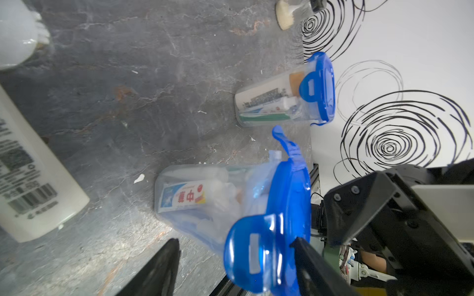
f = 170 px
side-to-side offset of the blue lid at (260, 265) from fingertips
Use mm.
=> 14 mm to the right.
